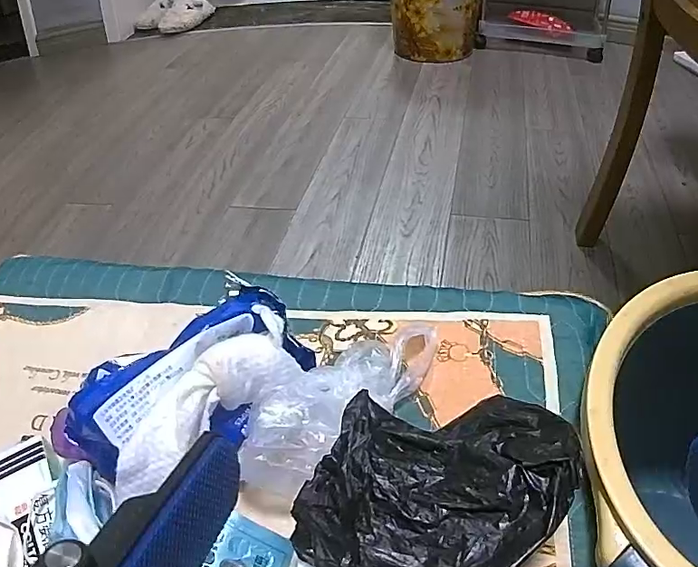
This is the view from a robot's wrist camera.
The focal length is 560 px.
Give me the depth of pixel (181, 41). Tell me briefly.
Relative to the camera, pixel (181, 41) sits at a depth of 1579 millimeters.
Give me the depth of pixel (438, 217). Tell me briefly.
Relative to the camera, pixel (438, 217) sits at a depth of 820 millimeters.
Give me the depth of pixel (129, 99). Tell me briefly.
Relative to the camera, pixel (129, 99) sits at a depth of 1289 millimeters.
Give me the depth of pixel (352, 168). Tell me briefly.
Relative to the camera, pixel (352, 168) sits at a depth of 937 millimeters.
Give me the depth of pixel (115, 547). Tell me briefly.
Relative to the camera, pixel (115, 547) sits at a depth of 76 millimeters.
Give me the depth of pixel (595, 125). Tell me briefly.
Relative to the camera, pixel (595, 125) sits at a depth of 1002 millimeters.
